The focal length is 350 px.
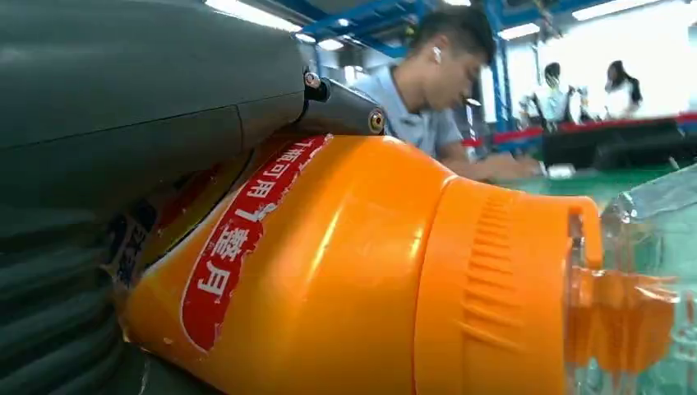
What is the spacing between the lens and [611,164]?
618 millimetres

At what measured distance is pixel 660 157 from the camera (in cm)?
58.8
